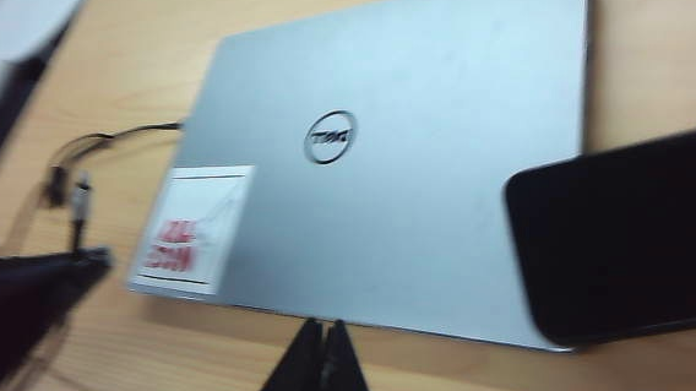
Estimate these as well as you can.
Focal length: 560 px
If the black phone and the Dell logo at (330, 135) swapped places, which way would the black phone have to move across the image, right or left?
Left
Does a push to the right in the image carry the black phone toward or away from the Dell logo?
Away from
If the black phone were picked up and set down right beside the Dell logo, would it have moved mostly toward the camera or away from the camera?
Away from the camera
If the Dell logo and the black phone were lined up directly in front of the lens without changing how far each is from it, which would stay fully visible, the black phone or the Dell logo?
The black phone
